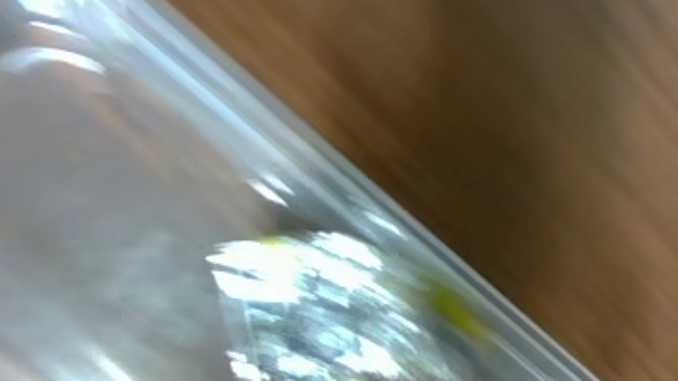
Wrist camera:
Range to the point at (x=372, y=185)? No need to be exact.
28 centimeters.
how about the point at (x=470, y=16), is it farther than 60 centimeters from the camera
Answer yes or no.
No.
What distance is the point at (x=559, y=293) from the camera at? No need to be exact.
29 centimeters.
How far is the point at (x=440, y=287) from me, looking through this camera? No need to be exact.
28 centimeters.
